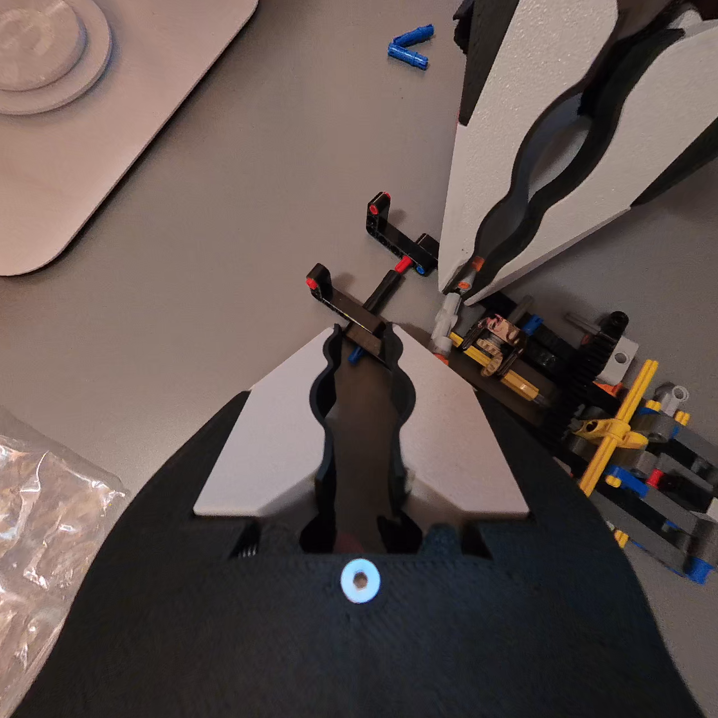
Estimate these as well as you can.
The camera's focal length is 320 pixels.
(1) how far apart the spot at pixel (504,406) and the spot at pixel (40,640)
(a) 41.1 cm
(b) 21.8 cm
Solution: b
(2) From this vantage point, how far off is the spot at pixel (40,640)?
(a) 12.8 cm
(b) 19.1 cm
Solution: a
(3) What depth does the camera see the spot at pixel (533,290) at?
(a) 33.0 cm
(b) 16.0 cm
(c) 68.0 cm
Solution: b
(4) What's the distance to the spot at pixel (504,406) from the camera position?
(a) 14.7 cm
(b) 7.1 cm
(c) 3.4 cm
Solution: a
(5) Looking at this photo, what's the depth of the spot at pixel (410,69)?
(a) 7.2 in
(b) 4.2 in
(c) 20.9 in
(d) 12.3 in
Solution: a
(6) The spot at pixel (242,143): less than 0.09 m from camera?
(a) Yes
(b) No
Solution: b
